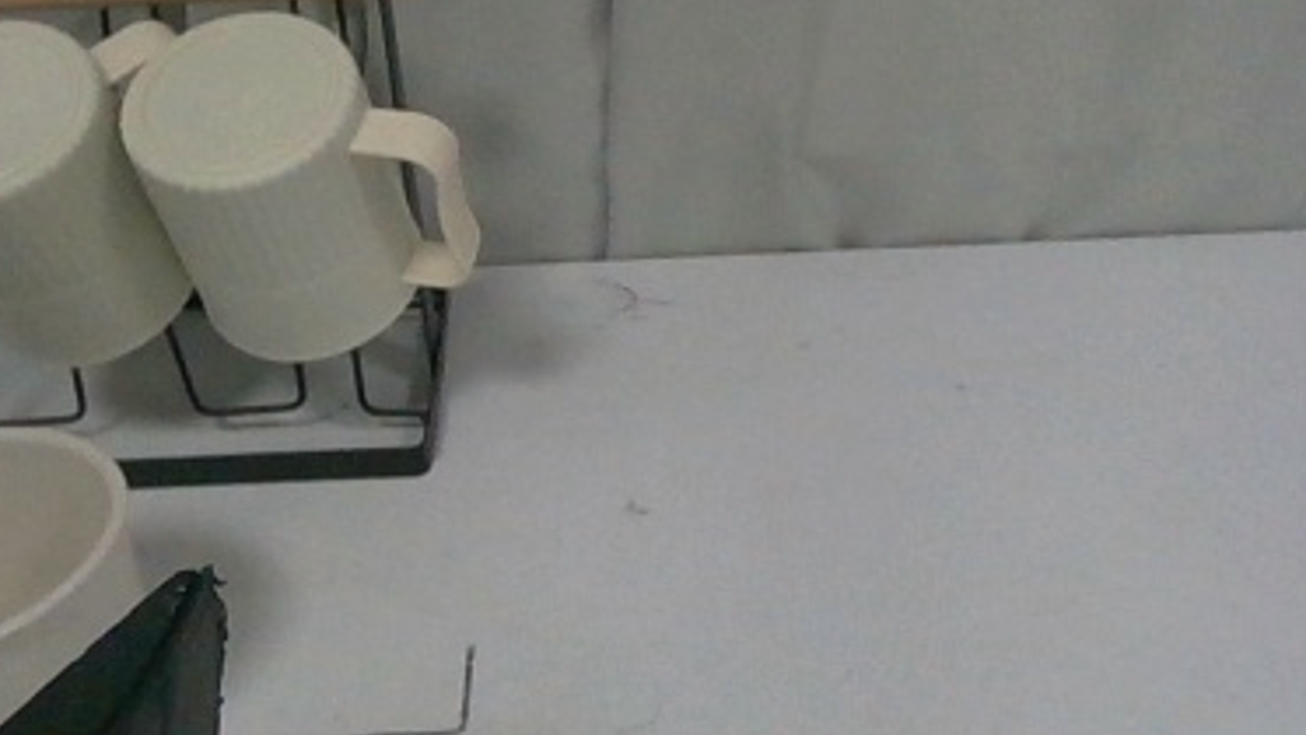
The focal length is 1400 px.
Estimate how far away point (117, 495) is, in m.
0.370
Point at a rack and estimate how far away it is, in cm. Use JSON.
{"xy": [376, 414], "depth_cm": 53.1}
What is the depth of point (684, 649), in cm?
43.8
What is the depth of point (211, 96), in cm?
42.8
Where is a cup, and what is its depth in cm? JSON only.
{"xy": [264, 159], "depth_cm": 41.5}
